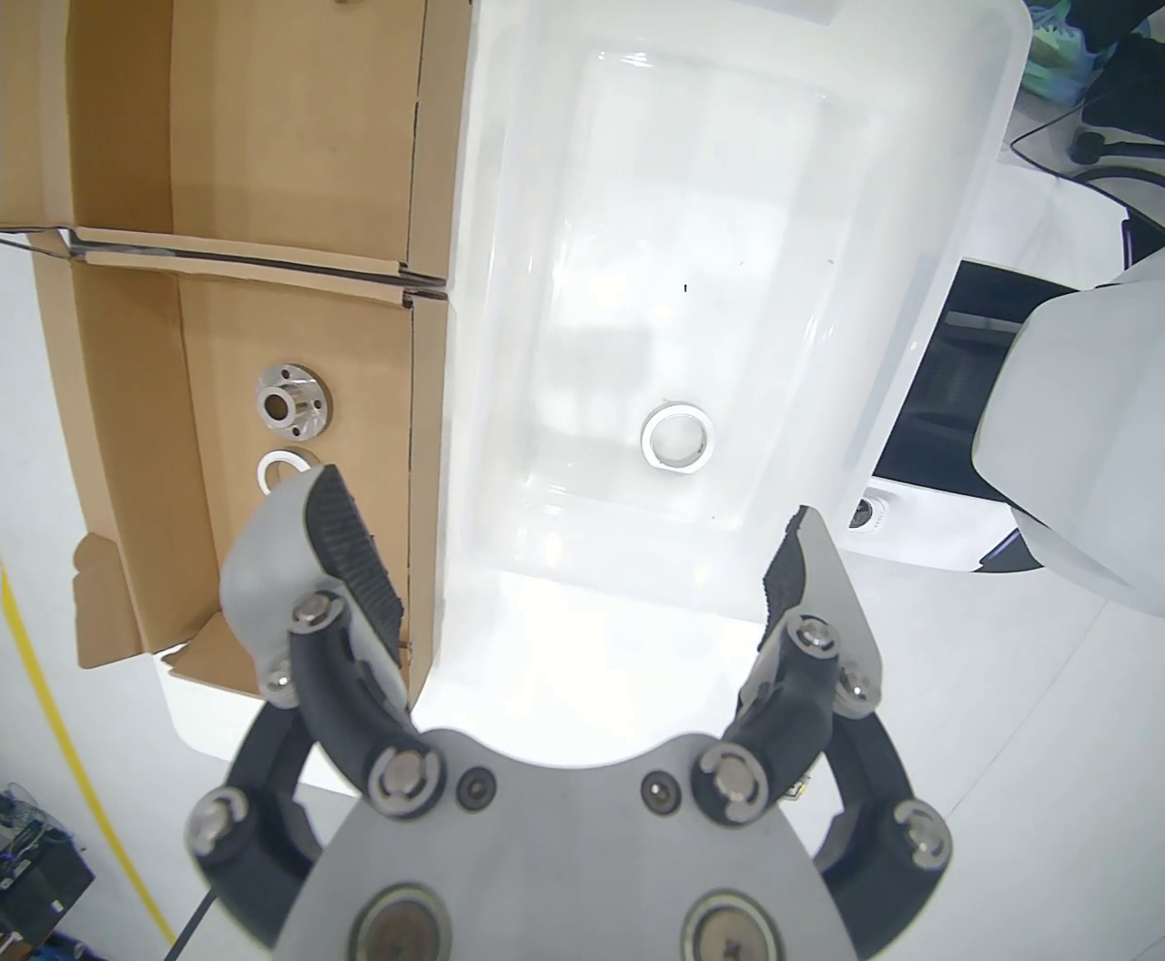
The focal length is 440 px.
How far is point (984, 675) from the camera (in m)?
1.188
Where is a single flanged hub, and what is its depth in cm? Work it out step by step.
Location: (294, 408)
Endpoints: (274, 431), (313, 373)
Span in the image = sqrt((313 - 274)^2 + (431 - 373)^2) = 70 px
Actual span: about 4.9 cm
Depth = focal length * actual span / span in the image = 440 * 4.9 / 70 = 30.8 cm
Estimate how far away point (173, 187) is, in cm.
27.3
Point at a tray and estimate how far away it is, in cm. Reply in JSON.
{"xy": [911, 273], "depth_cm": 25.6}
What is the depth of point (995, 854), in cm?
152.0
